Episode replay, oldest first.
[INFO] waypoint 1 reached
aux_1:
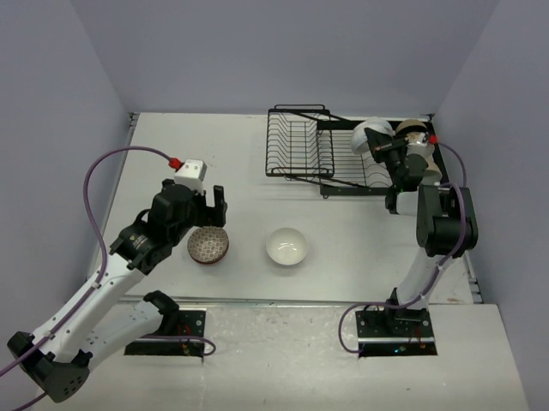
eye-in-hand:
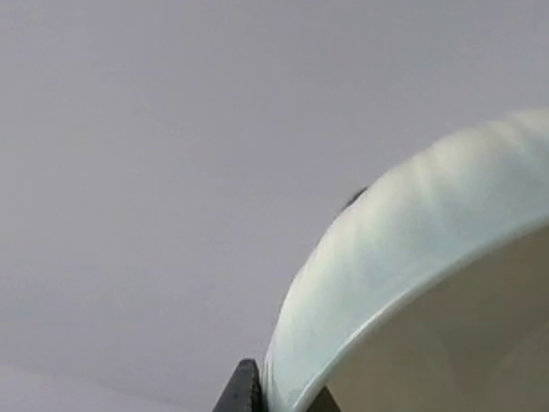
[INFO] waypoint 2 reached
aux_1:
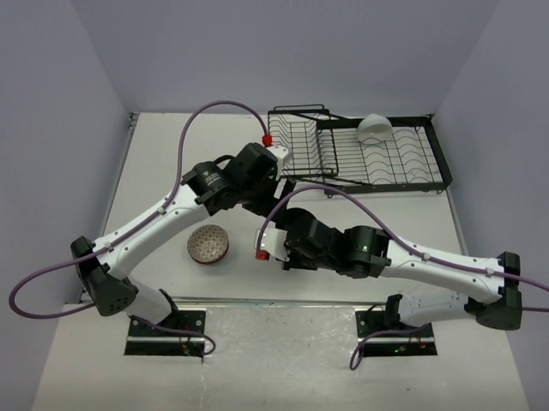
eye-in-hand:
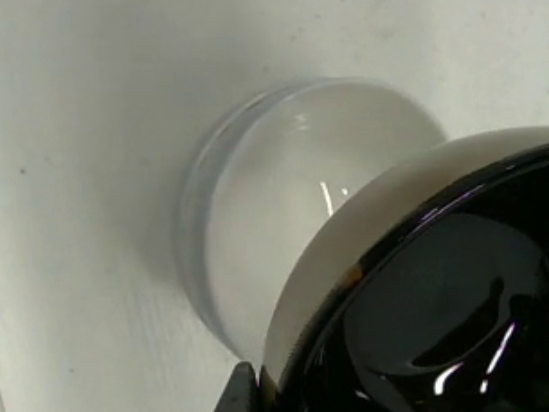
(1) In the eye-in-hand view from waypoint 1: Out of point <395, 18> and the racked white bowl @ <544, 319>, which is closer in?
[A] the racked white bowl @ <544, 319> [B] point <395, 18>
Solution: [A] the racked white bowl @ <544, 319>
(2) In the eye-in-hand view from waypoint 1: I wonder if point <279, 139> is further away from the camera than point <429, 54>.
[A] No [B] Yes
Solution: [B] Yes
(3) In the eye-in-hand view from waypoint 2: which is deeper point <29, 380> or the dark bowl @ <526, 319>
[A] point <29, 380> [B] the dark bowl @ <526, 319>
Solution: [A] point <29, 380>
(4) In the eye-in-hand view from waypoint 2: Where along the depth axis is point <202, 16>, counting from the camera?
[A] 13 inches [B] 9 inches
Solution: [A] 13 inches
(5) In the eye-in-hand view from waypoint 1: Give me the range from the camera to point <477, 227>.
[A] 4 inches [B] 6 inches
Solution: [A] 4 inches
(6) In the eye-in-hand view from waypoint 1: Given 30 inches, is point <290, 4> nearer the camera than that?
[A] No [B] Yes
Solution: [B] Yes
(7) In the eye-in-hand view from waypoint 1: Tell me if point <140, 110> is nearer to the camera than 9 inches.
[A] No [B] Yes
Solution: [A] No
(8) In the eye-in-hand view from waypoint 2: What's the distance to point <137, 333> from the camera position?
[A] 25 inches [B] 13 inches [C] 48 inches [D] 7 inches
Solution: [B] 13 inches
